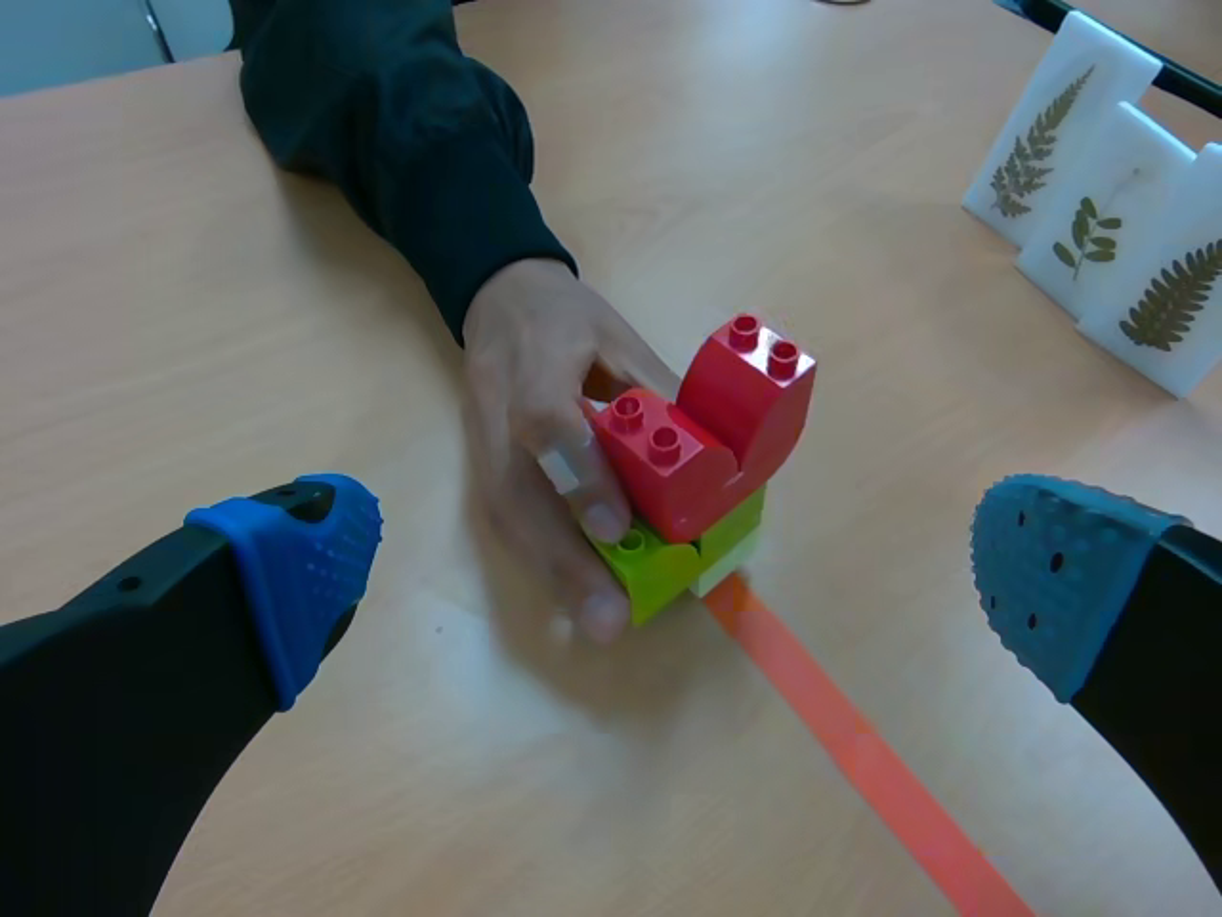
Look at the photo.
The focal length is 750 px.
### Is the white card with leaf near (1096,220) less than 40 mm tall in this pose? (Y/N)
N

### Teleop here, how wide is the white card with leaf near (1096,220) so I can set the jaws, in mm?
49 mm

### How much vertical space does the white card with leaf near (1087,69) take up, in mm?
93 mm

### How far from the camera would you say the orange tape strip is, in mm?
246 mm

